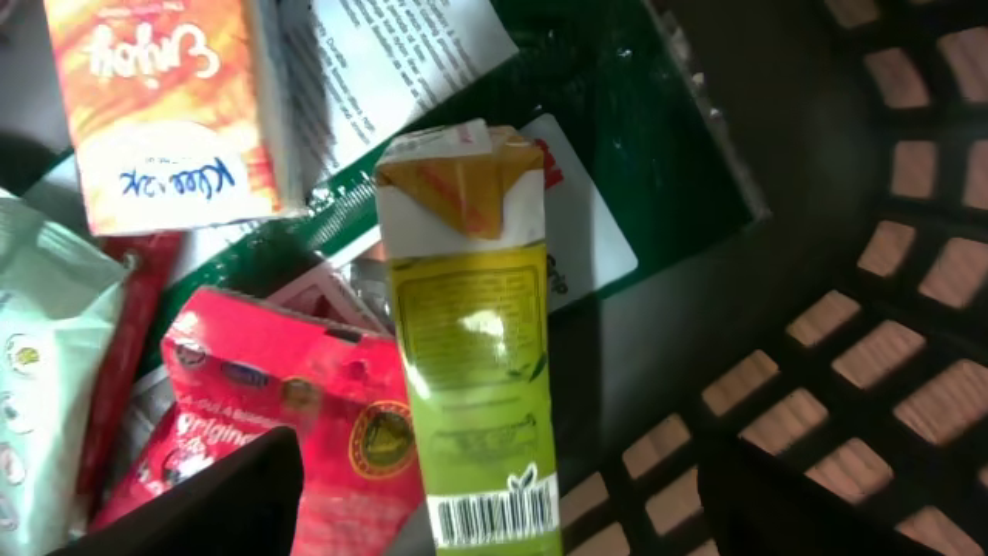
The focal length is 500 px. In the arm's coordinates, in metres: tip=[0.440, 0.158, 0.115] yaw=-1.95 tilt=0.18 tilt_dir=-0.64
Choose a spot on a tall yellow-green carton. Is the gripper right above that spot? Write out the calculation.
Tall yellow-green carton: at (471, 355)
Going straight down, the gripper lands at: (488, 383)
Gap right in the image ≈ -0.004 m
Gap up in the image ≈ 0.008 m
Image right, in the arm's axes = (cos(yaw), sin(yaw)) = (cos(-1.95), sin(-1.95)) = (-0.370, -0.929)
Image up, in the arm's axes = (-sin(yaw), cos(yaw)) = (0.929, -0.370)
Move = gap right × image right + gap up × image up = -0.004 × (-0.370, -0.929) + 0.008 × (0.929, -0.370) = (0.009, 0.001) m
Target = tip + move = (0.440, 0.158) + (0.009, 0.001) = (0.449, 0.159) m
Length of the move = √(0.009² + 0.001²) = 0.009 m
Lined up (within 0.02 m)? 0.009 < 0.02, so yes
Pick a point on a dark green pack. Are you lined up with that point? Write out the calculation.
Dark green pack: at (618, 141)
Going straight down, the gripper lands at: (488, 383)
Gap right in the image ≈ 0.042 m
Gap up in the image ≈ 0.057 m
Image right, in the arm's axes = (cos(yaw), sin(yaw)) = (cos(-1.95), sin(-1.95)) = (-0.370, -0.929)
Image up, in the arm's axes = (-sin(yaw), cos(yaw)) = (0.929, -0.370)
Move = gap right × image right + gap up × image up = 0.042 × (-0.370, -0.929) + 0.057 × (0.929, -0.370) = (0.037, -0.060) m
Target = tip + move = (0.440, 0.158) + (0.037, -0.060) = (0.477, 0.098) m
Length of the move = √(0.037² + (-0.060)²) = 0.070 m
Lined up (within 0.02 m)? 0.070 ≥ 0.02, so no
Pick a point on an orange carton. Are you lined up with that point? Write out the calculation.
Orange carton: at (156, 108)
Going straight down, the gripper lands at: (488, 383)
Gap right in the image ≈ -0.082 m
Gap up in the image ≈ 0.064 m
Image right, in the arm's axes = (cos(yaw), sin(yaw)) = (cos(-1.95), sin(-1.95)) = (-0.370, -0.929)
Image up, in the arm's axes = (-sin(yaw), cos(yaw)) = (0.929, -0.370)
Move = gap right × image right + gap up × image up = -0.082 × (-0.370, -0.929) + 0.064 × (0.929, -0.370) = (0.090, 0.052) m
Target = tip + move = (0.440, 0.158) + (0.090, 0.052) = (0.530, 0.210) m
Length of the move = √(0.090² + 0.052²) = 0.104 m
Lined up (within 0.02 m)? 0.104 ≥ 0.02, so no
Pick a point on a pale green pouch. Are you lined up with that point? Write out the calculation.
Pale green pouch: at (39, 355)
Going straight down, the gripper lands at: (488, 383)
Gap right in the image ≈ -0.121 m
Gap up in the image ≈ 0.001 m
Image right, in the arm's axes = (cos(yaw), sin(yaw)) = (cos(-1.95), sin(-1.95)) = (-0.370, -0.929)
Image up, in the arm's axes = (-sin(yaw), cos(yaw)) = (0.929, -0.370)
Move = gap right × image right + gap up × image up = -0.121 × (-0.370, -0.929) + 0.001 × (0.929, -0.370) = (0.046, 0.112) m
Target = tip + move = (0.440, 0.158) + (0.046, 0.112) = (0.486, 0.270) m
Length of the move = √(0.046² + 0.112²) = 0.121 m
Lined up (within 0.02 m)? 0.121 ≥ 0.02, so no
